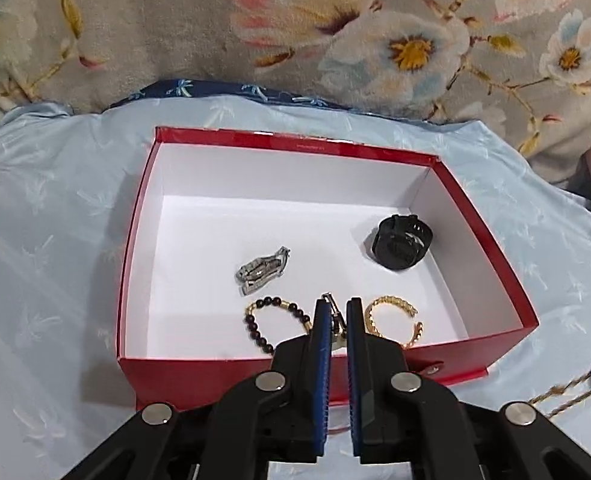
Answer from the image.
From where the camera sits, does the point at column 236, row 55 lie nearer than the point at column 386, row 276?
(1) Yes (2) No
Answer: (2) No
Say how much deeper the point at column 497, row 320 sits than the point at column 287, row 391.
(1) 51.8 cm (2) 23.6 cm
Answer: (2) 23.6 cm
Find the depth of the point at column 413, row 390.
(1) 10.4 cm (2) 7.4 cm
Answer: (2) 7.4 cm
